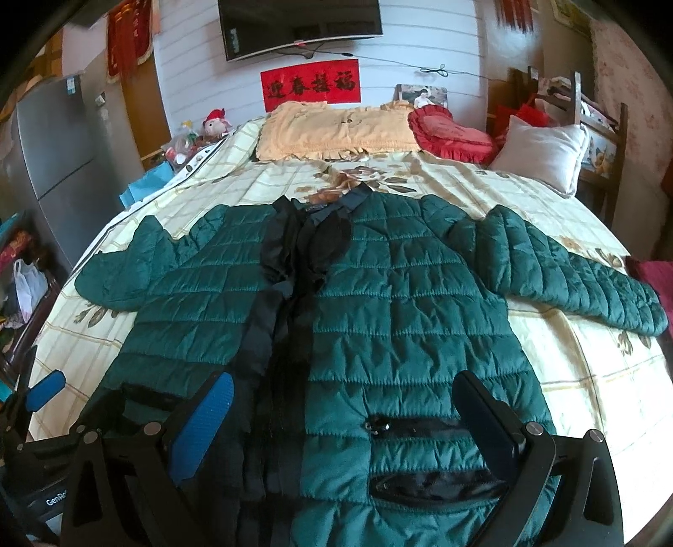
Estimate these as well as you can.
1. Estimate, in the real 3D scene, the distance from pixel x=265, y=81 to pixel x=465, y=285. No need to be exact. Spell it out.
one hundred thirty-seven centimetres
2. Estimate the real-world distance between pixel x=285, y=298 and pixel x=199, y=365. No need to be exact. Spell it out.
eleven centimetres
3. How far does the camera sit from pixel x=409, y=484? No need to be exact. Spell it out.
thirteen centimetres
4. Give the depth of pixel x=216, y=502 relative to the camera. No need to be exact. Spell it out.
twelve centimetres
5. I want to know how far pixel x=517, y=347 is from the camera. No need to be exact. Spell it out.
nineteen centimetres
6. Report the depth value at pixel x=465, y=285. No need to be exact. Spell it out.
twenty-five centimetres
